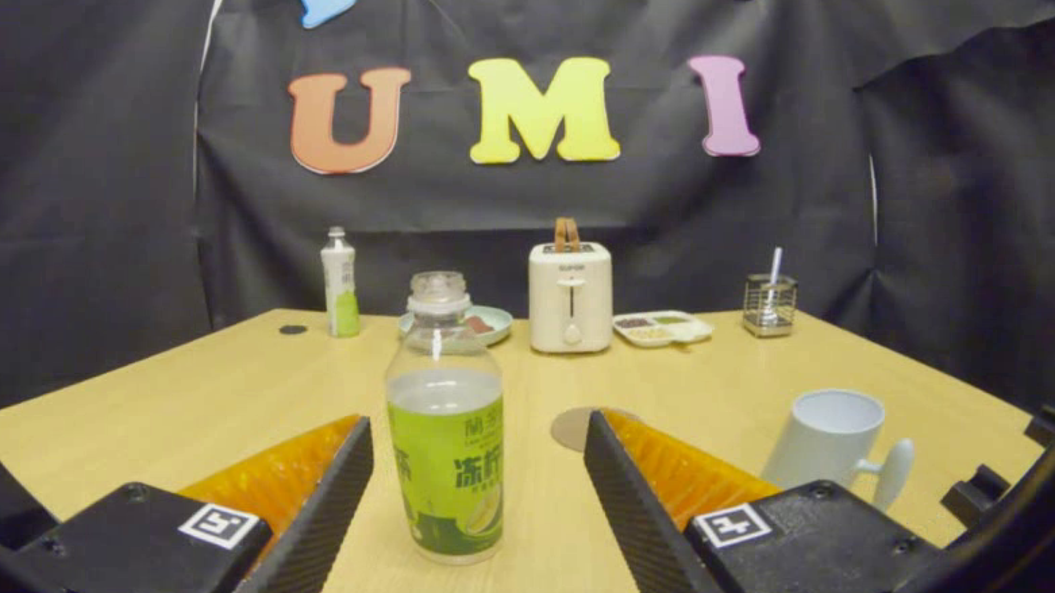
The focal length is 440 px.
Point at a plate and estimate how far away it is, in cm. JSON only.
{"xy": [489, 318], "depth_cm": 77.6}
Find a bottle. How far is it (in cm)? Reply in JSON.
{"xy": [441, 378], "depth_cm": 18.8}
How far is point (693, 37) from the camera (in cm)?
85.2
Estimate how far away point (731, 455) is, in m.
0.282
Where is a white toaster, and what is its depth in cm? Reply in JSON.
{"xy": [566, 274], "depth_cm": 58.7}
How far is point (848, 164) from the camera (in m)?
0.819
